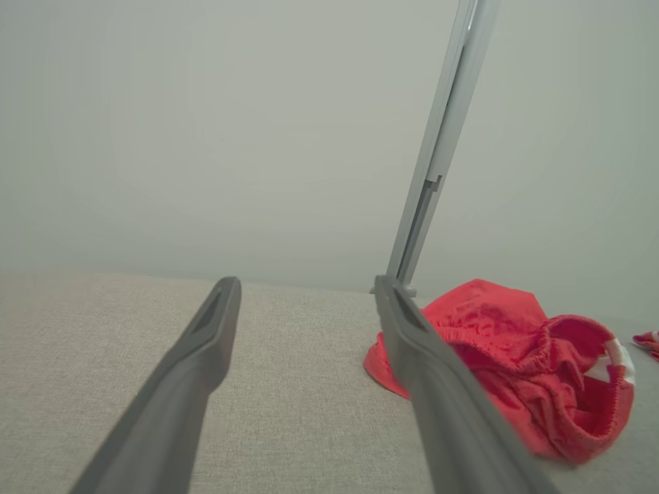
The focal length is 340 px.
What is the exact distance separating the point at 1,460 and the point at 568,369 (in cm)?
37.0

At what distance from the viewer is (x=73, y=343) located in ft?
0.906

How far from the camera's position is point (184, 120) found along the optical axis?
57.8 cm

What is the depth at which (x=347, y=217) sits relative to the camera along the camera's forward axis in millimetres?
709

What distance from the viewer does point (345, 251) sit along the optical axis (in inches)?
29.12

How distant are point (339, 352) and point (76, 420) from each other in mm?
208

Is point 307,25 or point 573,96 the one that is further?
point 573,96

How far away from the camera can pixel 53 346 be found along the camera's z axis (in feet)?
0.885

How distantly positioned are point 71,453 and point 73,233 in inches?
22.00

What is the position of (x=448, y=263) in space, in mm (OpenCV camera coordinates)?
(274, 38, 804)

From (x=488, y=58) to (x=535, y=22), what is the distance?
10.2 centimetres

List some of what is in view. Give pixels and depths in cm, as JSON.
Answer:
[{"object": "garment", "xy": [512, 357], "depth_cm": 25.9}]

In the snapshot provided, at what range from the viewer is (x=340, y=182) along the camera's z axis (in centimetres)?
67.6

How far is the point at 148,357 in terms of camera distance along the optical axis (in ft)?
0.903

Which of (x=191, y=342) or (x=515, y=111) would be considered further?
(x=515, y=111)

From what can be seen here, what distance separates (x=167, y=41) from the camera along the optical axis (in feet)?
1.724

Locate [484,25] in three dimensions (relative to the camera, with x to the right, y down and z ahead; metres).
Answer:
(0.282, -0.402, 0.612)

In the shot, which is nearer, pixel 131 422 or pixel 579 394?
pixel 131 422
